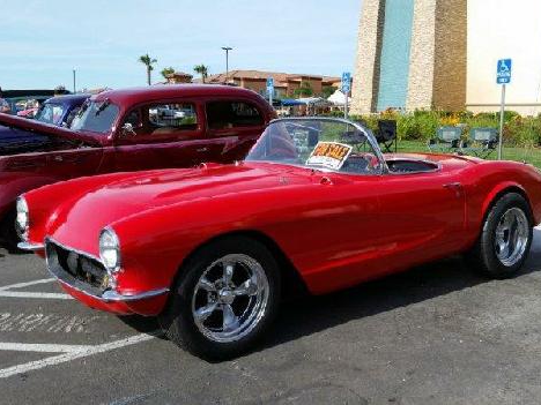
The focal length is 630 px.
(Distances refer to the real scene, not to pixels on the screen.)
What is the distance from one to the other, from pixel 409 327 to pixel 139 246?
6.18ft

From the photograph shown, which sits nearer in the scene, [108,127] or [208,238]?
[208,238]

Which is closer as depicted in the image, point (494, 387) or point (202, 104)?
point (494, 387)

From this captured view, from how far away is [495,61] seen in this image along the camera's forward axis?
31.0 m

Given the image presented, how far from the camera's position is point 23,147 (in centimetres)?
729

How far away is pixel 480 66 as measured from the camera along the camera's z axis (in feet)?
105

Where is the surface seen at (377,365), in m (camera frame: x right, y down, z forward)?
(0.60, 0.91, 3.47)

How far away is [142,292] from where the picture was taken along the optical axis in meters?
3.26

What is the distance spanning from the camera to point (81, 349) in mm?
3852

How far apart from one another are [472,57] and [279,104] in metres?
20.2

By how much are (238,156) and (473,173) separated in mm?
3423

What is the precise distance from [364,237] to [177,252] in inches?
52.1

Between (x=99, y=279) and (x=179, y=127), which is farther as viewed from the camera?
(x=179, y=127)

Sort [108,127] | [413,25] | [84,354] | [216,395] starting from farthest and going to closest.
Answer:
[413,25] → [108,127] → [84,354] → [216,395]

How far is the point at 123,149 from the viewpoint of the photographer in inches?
273

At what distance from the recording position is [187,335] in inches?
135

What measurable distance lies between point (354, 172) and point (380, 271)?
70cm

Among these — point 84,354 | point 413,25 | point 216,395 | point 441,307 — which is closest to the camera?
point 216,395

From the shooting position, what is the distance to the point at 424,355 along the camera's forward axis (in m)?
3.59

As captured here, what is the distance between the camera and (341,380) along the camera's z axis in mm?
3295

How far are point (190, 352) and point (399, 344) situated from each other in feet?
4.11

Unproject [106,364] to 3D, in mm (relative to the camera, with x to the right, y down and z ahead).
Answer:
(-925, 917, 3608)

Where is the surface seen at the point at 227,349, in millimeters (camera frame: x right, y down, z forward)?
(-245, 834, 3578)
